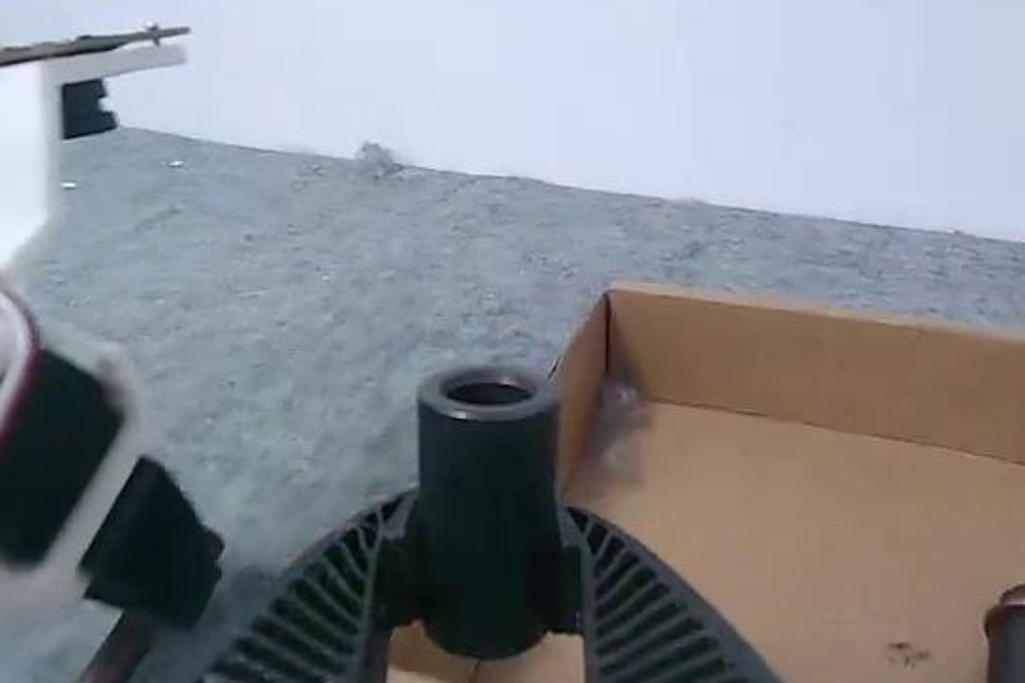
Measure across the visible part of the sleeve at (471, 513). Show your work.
True size ~ 2.0 cm
Opposite edges: (408, 519), (558, 506)
Size in pixels = sqrt((558 - 408)**2 + (519 - 506)**2) = 151 px
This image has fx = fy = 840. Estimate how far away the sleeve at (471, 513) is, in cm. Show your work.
Depth = focal length * true size / size in pixels = 840 * 2.0 / 151 = 11.1 cm
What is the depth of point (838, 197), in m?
0.398
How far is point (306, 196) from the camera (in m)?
0.473
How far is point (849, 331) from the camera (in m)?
0.248
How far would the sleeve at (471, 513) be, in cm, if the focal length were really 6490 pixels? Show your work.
Depth = focal length * true size / size in pixels = 6490 * 2.0 / 151 = 86.0 cm
